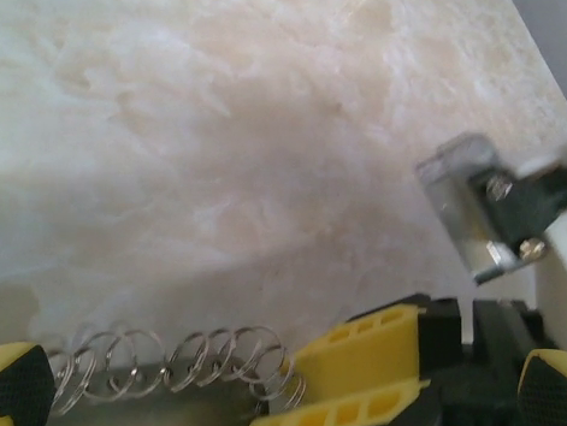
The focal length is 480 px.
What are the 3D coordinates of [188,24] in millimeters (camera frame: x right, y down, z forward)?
(-51, -101, 250)

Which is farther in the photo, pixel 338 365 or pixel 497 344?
pixel 338 365

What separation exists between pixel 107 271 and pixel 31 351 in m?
0.092

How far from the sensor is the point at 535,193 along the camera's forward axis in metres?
0.118

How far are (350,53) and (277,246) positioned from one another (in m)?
0.167

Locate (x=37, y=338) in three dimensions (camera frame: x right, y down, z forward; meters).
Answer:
(-0.082, 0.042, 0.159)

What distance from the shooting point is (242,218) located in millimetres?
224

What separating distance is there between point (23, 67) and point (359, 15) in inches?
9.73

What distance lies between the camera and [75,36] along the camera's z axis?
20.9 centimetres

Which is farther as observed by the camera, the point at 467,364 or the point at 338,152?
the point at 338,152

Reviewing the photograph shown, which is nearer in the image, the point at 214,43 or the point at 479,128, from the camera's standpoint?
the point at 214,43

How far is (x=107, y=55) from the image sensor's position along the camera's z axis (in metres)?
0.215

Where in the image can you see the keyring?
[181,360]

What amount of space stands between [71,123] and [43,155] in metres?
0.019

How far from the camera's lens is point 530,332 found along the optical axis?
16.0cm

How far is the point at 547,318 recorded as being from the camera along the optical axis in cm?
15.2

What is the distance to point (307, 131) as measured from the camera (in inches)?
10.67

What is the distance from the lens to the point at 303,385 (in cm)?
19.8
